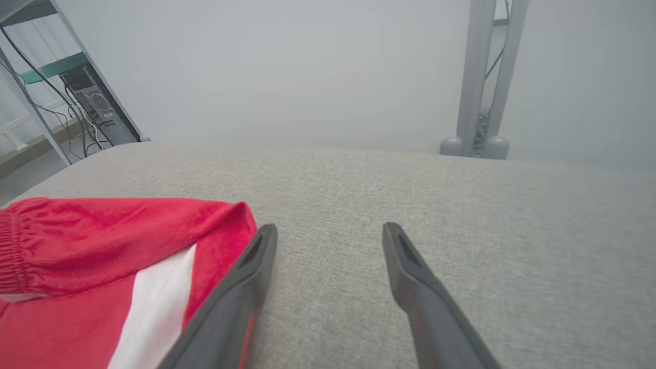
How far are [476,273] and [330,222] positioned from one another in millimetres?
100

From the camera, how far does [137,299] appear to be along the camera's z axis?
0.436 ft

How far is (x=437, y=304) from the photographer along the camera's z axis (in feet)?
0.229

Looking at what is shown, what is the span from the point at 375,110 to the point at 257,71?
28.1 centimetres

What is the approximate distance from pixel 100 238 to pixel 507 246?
242 millimetres

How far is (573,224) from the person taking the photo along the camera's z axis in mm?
160

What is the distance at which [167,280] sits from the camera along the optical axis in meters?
0.138

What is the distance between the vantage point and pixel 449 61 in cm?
45.3

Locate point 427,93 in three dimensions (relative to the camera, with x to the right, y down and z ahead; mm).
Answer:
(180, -166, 495)

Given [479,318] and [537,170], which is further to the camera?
[537,170]

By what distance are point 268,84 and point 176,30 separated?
252mm

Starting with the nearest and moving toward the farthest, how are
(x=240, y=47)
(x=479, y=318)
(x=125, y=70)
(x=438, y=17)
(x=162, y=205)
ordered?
(x=479, y=318)
(x=162, y=205)
(x=438, y=17)
(x=240, y=47)
(x=125, y=70)

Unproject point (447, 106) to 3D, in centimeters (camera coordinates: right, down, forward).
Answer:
(21.8, -14.2, 49.5)

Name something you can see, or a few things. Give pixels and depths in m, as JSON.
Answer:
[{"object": "garment", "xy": [92, 261], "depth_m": 0.141}]

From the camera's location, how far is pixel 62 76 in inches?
39.12

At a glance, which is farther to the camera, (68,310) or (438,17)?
(438,17)

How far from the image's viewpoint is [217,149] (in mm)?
379

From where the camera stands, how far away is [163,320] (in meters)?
0.123
